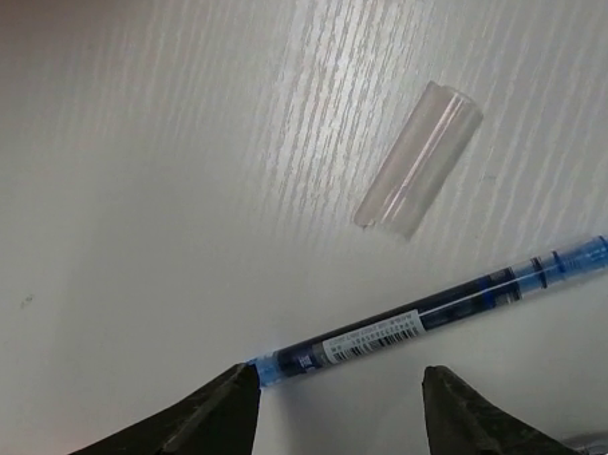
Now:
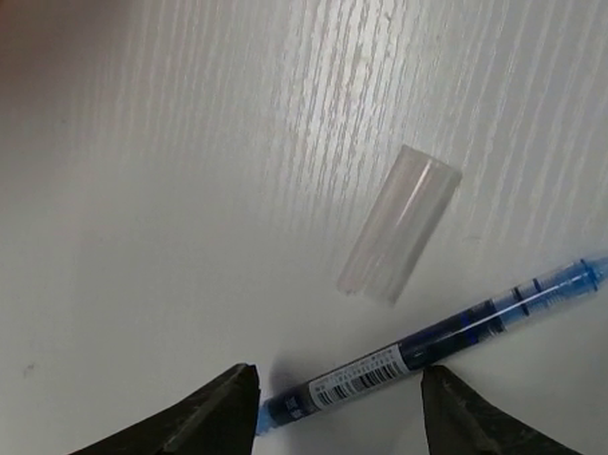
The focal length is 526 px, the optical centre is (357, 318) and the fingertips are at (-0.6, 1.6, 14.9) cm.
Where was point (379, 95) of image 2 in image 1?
[408, 35]
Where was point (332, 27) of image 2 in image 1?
out of view
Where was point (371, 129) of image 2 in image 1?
[398, 67]
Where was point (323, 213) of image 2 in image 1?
[346, 148]
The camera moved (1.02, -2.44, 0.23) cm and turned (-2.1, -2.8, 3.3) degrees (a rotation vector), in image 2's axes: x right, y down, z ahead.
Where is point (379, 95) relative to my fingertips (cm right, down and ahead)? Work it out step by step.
Match in image 1: (408, 35)
Lens distortion: small
Without the rotation = (408, 35) rotated by (2.1, 2.8, -3.3) degrees = (418, 5)
Shift in y = 5 − 95 = -90 px
Pixels from centre = 5 − 318 = -313 px
Depth = (focal length × move down − pixels from centre × move ahead) / shift = (526 × (-2.44) − (-313) × 0.23) / (-90) = (-1283.44 − (-71.99)) / (-90) = -1211.45 / (-90) = 13.5 cm
Right of the camera = (x − centre x) × depth / focal length = (379 − 357) × 13.5 / 526 = 0.6 cm
Down from the camera = (y − centre y) × depth / focal length = (95 − 318) × 13.5 / 526 = -5.7 cm
Offset = (right, down, depth) − fingertips = (0.6, -5.7, 13.5) − (-0.6, 1.6, 14.9) = (1.2, -7.3, -1.4) cm
Is that point where the fingertips would close? no
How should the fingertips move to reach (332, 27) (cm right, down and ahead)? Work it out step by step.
Match in image 1: out of view, so can't triangulate
Depth ≈ 13.0 cm
Right of the camera = (x − centre x) × depth / focal length = (332 − 357) × 13.0 / 526 = -0.6 cm
Down from the camera = (y − centre y) × depth / focal length = (27 − 318) × 13.0 / 526 = -7.2 cm
Offset = (right, down, depth) − fingertips = (-0.6, -7.2, 13.0) − (-0.6, 1.6, 14.9) = (0.0, -8.8, -1.9) cm
Is that point where the fingertips would close? no
